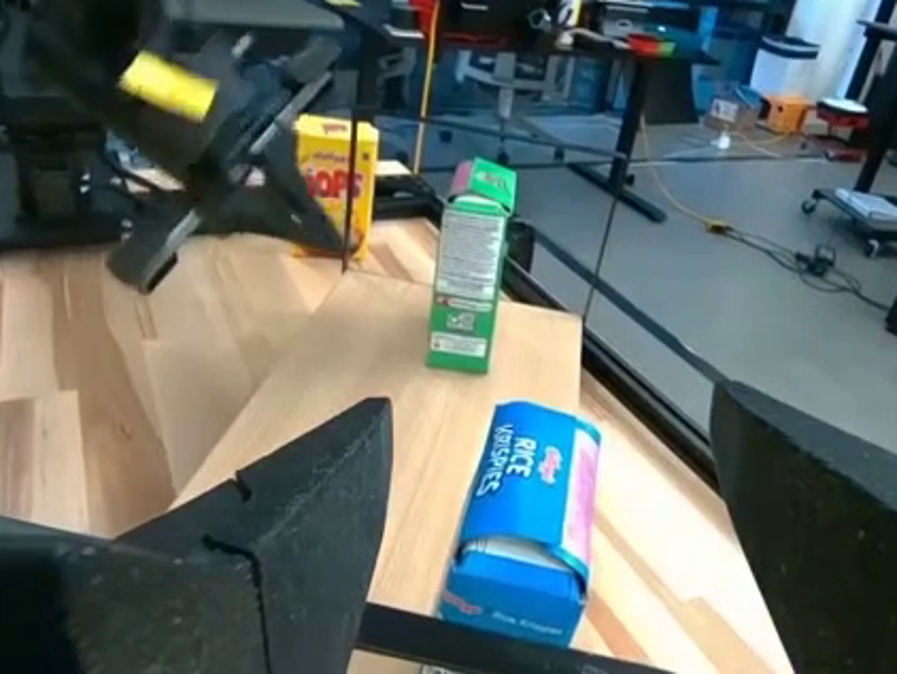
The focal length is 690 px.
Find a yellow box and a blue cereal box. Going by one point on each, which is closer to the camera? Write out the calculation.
Yellow box: pixel (319, 132), depth ≈ 62.1 cm
Blue cereal box: pixel (517, 581), depth ≈ 17.4 cm
Depths: 17.4 < 62.1
Closer: blue cereal box
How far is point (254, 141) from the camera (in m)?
0.392
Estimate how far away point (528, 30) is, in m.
2.556
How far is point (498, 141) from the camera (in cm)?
390.3
